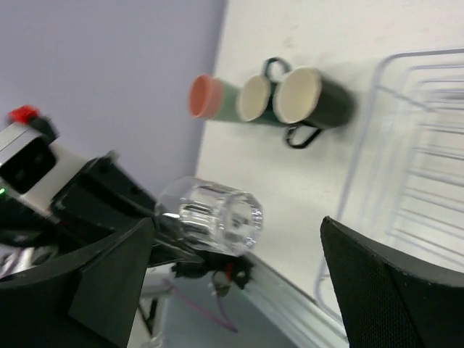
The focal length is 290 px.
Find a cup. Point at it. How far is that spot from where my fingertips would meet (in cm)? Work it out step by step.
Where the fingertips would meet: at (235, 212), depth ≈ 14.9 cm
Cup: at (212, 96), depth ≈ 54.3 cm
Forward = object depth - fingertip depth = 54.3 - 14.9 = 39.4 cm
Right of the fingertips ≈ -4.8 cm
Down from the fingertips ≈ -17.5 cm
Straight-line distance = sqrt(forward^2 + right^2 + down^2) = sqrt(39.4^2 + (-4.8)^2 + (-17.5)^2) = 43.4 cm
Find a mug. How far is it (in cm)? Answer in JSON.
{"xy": [257, 94], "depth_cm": 49.7}
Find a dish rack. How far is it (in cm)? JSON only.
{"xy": [403, 195], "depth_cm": 39.1}
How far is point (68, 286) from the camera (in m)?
0.075
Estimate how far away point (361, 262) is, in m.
0.097
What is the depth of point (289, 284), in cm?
54.8
